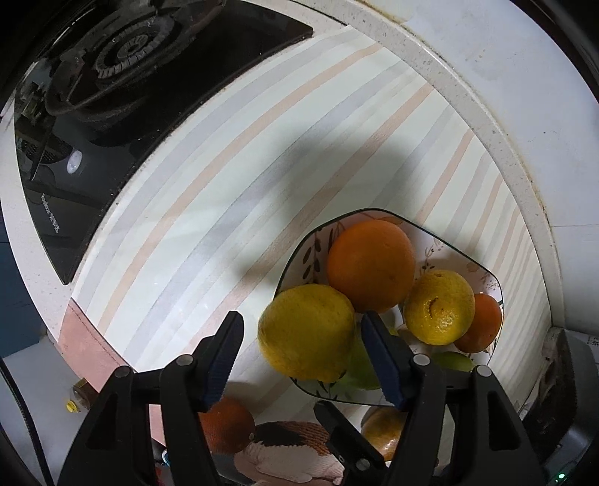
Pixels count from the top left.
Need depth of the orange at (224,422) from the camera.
Approximately 13.4 cm.

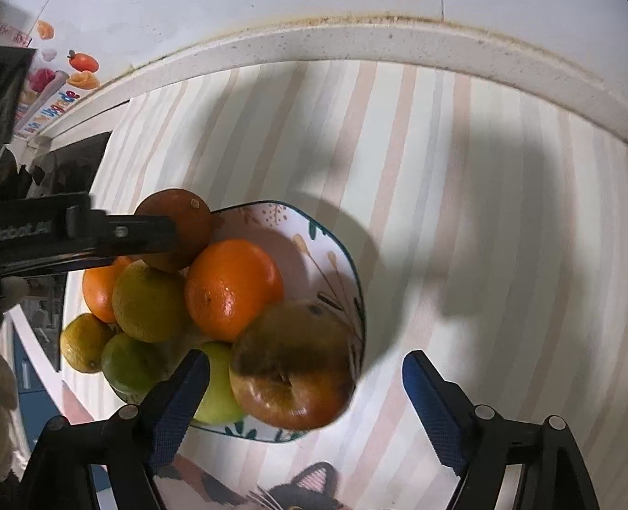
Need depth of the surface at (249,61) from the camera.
Approximately 24.4 cm.

